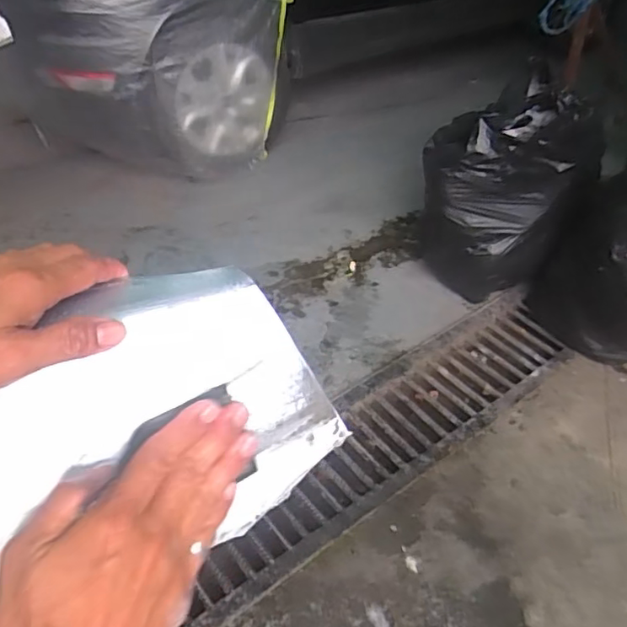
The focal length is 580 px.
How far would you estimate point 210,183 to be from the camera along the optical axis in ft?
7.576

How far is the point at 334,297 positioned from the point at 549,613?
106.1 centimetres

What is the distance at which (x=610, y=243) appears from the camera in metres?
1.453

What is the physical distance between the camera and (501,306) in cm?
179.1

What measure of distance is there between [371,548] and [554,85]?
1508 millimetres

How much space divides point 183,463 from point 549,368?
58.69 inches

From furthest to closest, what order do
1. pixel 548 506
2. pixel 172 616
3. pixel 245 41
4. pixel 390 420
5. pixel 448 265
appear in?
pixel 245 41
pixel 448 265
pixel 390 420
pixel 548 506
pixel 172 616

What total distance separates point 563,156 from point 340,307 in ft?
2.553

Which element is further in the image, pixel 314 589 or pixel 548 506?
pixel 548 506

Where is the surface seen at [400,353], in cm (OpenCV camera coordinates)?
(25.2, 11.6, 166.4)

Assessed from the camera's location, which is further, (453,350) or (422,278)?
(422,278)

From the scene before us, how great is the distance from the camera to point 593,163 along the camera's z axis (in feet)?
5.618

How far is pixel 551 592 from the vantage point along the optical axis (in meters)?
1.155

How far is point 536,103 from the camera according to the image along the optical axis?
1.838 meters

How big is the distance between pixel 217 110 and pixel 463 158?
3.835 feet

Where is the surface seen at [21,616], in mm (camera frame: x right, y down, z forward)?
(-138, 143, 272)

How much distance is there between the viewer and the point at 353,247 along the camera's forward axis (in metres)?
2.072

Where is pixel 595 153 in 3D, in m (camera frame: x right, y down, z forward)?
(0.841, -0.476, 1.716)

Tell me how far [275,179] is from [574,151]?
117.2 centimetres

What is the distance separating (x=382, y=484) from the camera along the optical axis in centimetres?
135.0

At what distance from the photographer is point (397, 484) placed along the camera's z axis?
1.339 m

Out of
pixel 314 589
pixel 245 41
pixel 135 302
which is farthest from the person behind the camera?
pixel 245 41

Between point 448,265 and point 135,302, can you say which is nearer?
point 135,302
